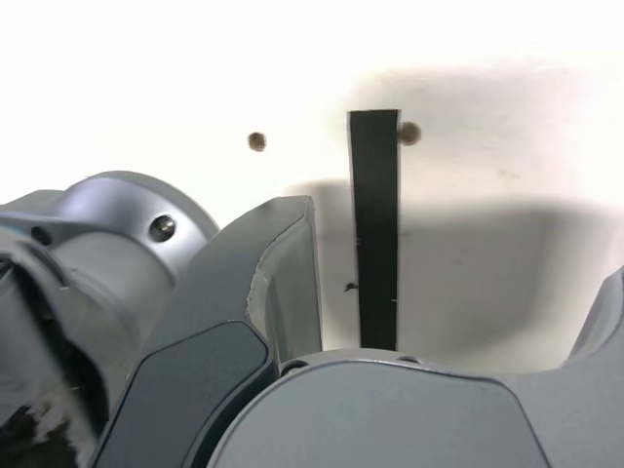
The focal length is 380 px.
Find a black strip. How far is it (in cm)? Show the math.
Location: (373, 129)
Opposite edges: (356, 230), (397, 230)
Size in the image = 397 − 356 = 41 px
True size ≈ 1.8 cm
Distance from the camera = focal length × true size / size in the image = 380 × 1.8 / 41 = 16.7 cm
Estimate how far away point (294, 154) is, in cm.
16.6
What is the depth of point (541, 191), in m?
0.15
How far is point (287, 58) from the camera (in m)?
0.15
